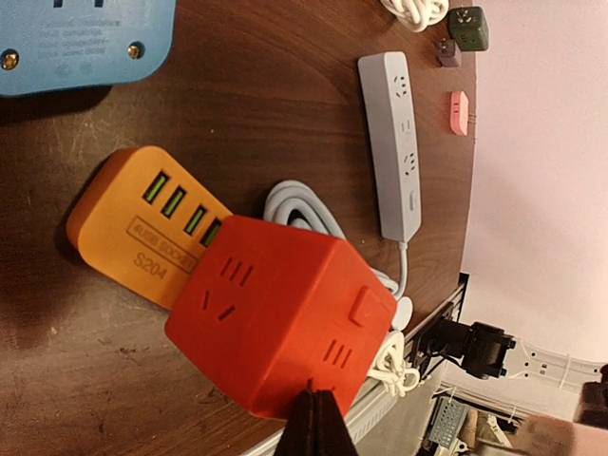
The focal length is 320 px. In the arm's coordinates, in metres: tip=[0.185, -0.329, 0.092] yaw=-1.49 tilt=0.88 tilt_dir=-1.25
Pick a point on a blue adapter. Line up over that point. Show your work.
Blue adapter: at (96, 32)
Spot straight below the gripper: (176, 310)
Offset right in the picture ≈ -0.043 m
Offset up in the picture ≈ 0.116 m
Picture right, in the arm's axes = (cos(yaw), sin(yaw)) = (cos(-1.49), sin(-1.49)) = (0.081, -0.997)
Picture up, in the arm's axes = (-sin(yaw), cos(yaw)) = (0.997, 0.081)
Move = offset right × picture right + offset up × picture up = -0.043 × (0.081, -0.997) + 0.116 × (0.997, 0.081) = (0.112, 0.052) m
New position = tip + move = (0.185, -0.329) + (0.112, 0.052) = (0.297, -0.277) m
Length of the move = √(0.112² + 0.052²) = 0.123 m
Lined up already (within 0.02 m)? 0.123 ≥ 0.02, so no
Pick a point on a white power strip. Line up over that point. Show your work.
White power strip: at (385, 75)
Spot straight below the gripper: (176, 310)
Offset right in the picture ≈ 0.163 m
Offset up in the picture ≈ 0.142 m
Picture right, in the arm's axes = (cos(yaw), sin(yaw)) = (cos(-1.49), sin(-1.49)) = (0.081, -0.997)
Picture up, in the arm's axes = (-sin(yaw), cos(yaw)) = (0.997, 0.081)
Move = offset right × picture right + offset up × picture up = 0.163 × (0.081, -0.997) + 0.142 × (0.997, 0.081) = (0.155, -0.151) m
New position = tip + move = (0.185, -0.329) + (0.155, -0.151) = (0.340, -0.480) m
Length of the move = √(0.155² + (-0.151)²) = 0.216 m
Lined up already (within 0.02 m)? 0.216 ≥ 0.02, so no
